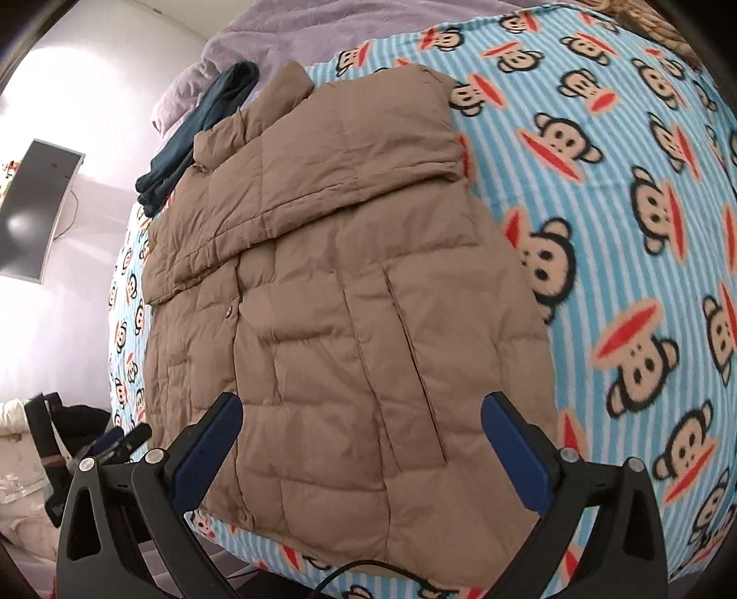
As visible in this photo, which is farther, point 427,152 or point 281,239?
point 281,239

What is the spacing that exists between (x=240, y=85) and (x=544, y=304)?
710mm

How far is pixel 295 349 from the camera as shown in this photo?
0.774ft

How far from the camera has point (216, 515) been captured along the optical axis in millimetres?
257

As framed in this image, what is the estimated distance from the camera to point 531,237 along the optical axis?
0.186m

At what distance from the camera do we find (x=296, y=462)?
0.217m

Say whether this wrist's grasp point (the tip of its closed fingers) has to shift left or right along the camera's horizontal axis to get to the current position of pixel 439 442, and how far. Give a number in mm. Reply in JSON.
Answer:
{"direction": "right", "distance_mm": 51}

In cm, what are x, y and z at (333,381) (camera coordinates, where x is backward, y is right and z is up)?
(-21.2, -2.1, -5.2)

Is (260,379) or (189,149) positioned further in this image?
(189,149)

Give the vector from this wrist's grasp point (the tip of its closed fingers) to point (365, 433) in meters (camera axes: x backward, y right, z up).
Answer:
(-0.066, 0.002, -0.051)

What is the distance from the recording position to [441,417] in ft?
0.562

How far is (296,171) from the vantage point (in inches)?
9.35

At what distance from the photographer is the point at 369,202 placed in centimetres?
21.6

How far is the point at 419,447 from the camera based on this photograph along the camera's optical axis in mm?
176

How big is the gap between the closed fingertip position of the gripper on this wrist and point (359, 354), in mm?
77

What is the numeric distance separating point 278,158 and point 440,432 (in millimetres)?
287

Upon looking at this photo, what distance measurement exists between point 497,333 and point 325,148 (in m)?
0.212

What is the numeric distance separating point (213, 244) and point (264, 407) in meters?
0.193

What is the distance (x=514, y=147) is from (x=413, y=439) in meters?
0.262

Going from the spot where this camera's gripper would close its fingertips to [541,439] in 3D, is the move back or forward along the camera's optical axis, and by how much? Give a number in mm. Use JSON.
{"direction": "back", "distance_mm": 61}

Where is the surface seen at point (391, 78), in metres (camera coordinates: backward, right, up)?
(-0.213, 0.031, 0.239)

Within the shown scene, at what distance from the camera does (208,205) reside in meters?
0.304

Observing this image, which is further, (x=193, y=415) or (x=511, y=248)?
(x=193, y=415)

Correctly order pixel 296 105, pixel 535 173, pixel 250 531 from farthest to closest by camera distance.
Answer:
pixel 296 105, pixel 250 531, pixel 535 173

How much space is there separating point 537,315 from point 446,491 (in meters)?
0.133

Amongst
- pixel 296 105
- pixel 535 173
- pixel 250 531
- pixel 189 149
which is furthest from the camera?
pixel 189 149

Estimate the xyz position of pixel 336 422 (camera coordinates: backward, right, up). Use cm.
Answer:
(-20.7, -2.0, -8.4)
